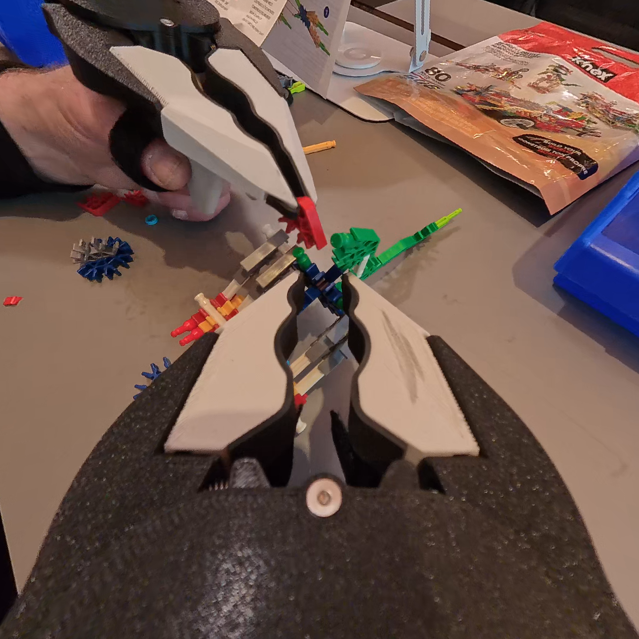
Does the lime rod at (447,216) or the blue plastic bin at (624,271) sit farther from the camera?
the lime rod
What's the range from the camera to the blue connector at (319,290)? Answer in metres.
roughly 0.14 metres
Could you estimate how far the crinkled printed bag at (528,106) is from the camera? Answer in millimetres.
roughly 300 millimetres
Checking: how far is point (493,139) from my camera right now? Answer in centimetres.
roughly 25 centimetres
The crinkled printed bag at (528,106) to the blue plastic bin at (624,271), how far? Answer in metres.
roughly 0.26 metres
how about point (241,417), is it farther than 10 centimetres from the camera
nope
